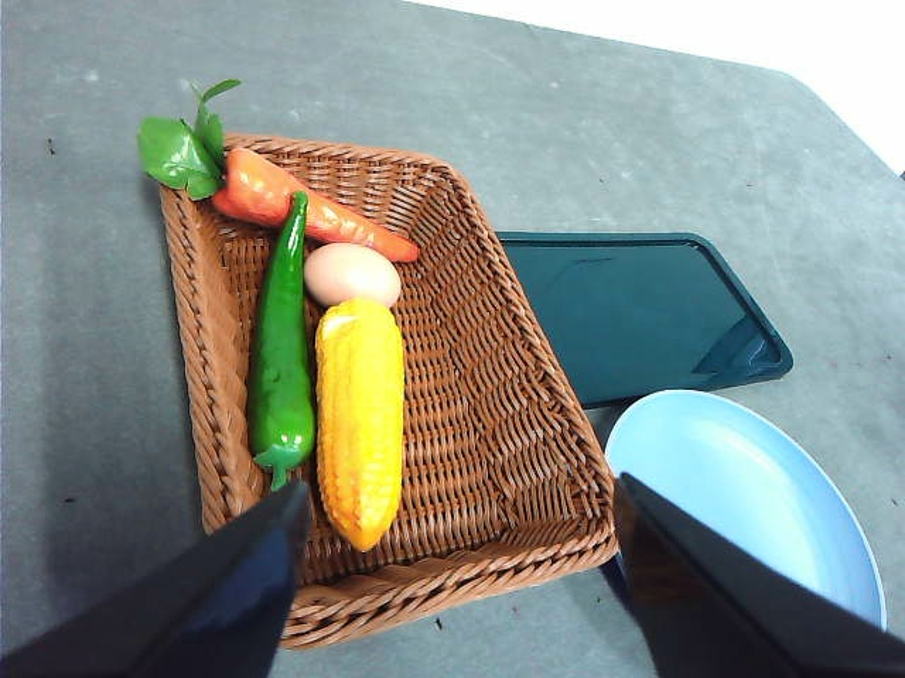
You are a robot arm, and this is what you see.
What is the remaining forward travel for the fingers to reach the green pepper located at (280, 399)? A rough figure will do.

7in from the fingertips.

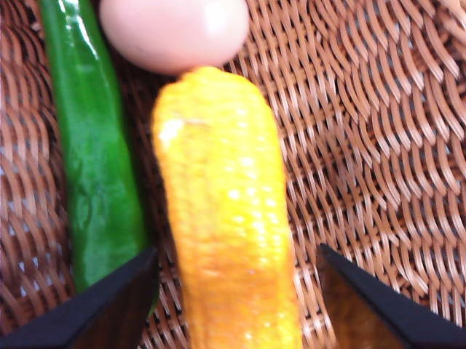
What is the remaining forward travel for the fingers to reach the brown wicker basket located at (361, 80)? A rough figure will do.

2in from the fingertips.

